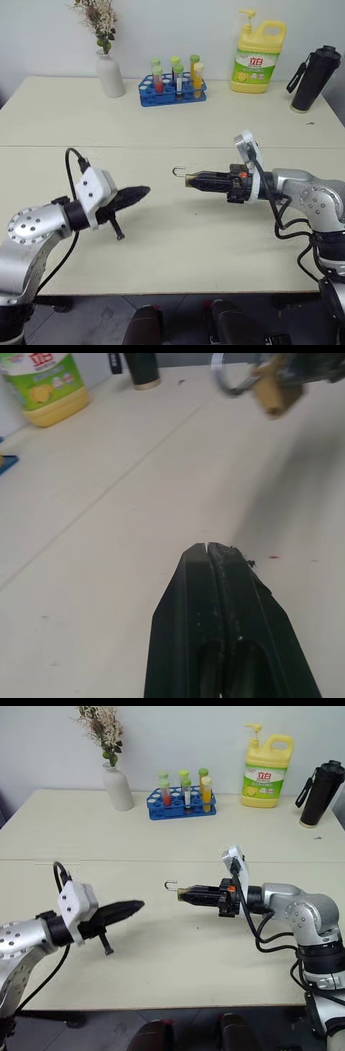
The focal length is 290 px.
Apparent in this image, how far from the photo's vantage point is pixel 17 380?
56.3 centimetres

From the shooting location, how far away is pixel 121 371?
2.120 feet

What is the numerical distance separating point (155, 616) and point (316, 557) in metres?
0.18

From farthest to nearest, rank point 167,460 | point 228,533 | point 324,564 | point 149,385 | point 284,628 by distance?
1. point 149,385
2. point 167,460
3. point 228,533
4. point 324,564
5. point 284,628

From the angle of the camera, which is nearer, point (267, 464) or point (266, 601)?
point (266, 601)

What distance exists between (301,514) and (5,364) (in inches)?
23.70

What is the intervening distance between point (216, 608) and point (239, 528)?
7.86 inches

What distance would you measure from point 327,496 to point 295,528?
52mm

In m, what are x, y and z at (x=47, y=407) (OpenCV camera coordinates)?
(-0.265, -0.251, 0.607)

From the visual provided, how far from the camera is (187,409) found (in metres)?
0.50

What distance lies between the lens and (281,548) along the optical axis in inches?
8.96

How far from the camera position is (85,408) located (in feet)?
2.18

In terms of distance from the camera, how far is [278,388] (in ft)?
0.38

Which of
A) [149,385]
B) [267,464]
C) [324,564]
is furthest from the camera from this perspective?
[149,385]

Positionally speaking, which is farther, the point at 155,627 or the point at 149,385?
the point at 149,385

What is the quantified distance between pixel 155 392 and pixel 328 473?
0.47 metres

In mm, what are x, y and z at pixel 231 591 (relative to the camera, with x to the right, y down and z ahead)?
(14, 16, 67)

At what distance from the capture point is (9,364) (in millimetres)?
545

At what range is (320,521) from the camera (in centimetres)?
23.7

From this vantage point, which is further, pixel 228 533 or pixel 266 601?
pixel 228 533

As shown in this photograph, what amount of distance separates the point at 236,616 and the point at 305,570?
0.17m

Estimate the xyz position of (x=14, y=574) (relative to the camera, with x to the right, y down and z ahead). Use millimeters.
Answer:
(-159, 50, 290)

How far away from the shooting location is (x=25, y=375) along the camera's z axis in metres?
0.56
